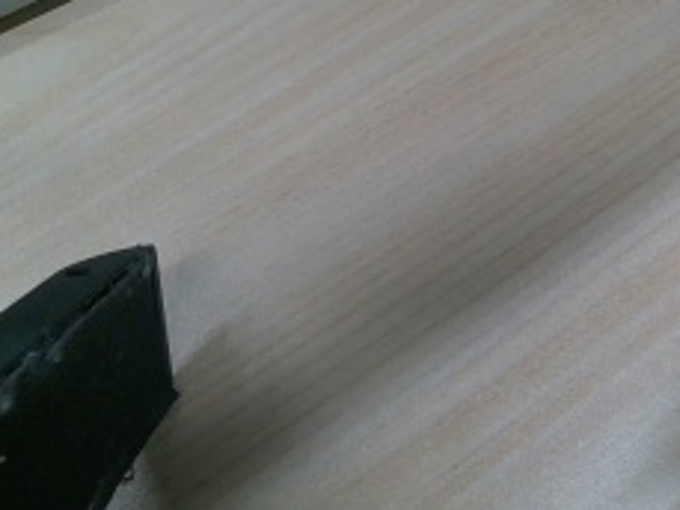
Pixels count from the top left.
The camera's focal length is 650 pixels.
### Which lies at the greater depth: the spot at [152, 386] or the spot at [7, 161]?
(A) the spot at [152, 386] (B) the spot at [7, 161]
B

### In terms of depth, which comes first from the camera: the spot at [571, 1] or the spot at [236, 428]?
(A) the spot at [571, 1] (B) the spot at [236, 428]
B

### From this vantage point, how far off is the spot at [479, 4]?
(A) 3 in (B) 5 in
B

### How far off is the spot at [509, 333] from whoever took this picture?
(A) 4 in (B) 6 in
A

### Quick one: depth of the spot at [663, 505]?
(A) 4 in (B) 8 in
A

